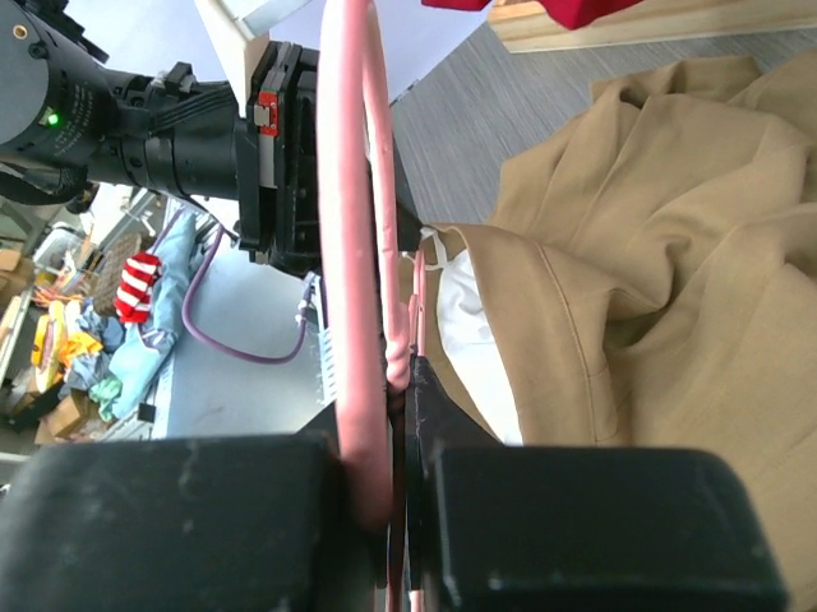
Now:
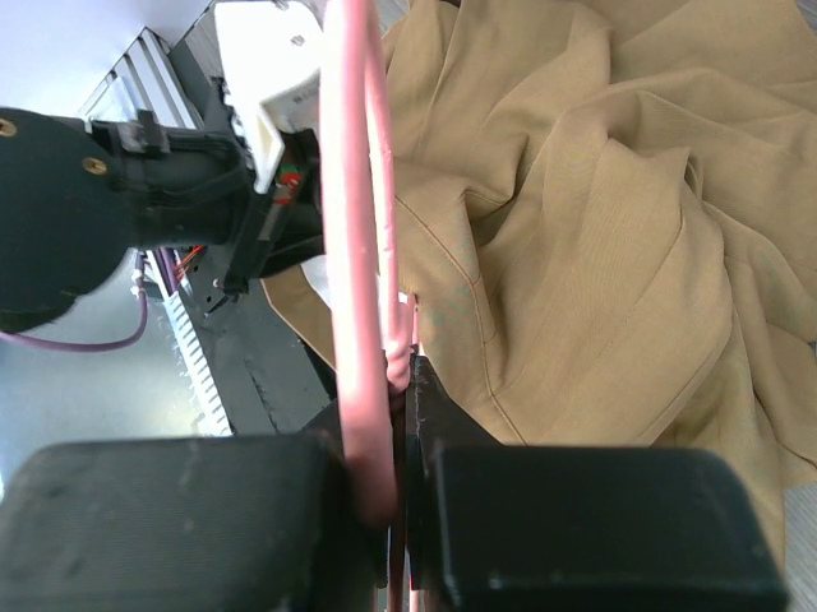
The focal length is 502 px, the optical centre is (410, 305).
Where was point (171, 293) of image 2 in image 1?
[326, 328]
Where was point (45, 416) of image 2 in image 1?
[206, 408]
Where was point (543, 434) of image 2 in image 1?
hidden
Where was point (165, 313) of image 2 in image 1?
[317, 343]
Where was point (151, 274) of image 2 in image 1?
[315, 305]
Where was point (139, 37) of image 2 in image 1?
hidden
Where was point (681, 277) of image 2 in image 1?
out of view
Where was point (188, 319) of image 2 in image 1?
[333, 354]
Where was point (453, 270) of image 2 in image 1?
[585, 367]
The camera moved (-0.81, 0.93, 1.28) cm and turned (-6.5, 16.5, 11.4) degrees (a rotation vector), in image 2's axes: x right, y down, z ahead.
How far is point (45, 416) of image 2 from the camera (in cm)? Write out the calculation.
Same point in image 1: (206, 408)
Lens distortion: small
Corrected for the turn = (206, 408) rotated by (6.5, -16.5, -11.4) degrees = (43, 422)
Parallax in y = 422 - 416 = 6 px, too small to triangulate
Depth: about 58.8 cm
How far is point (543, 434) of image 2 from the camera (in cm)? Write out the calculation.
Same point in image 1: hidden, so can't triangulate
Depth: about 28.1 cm
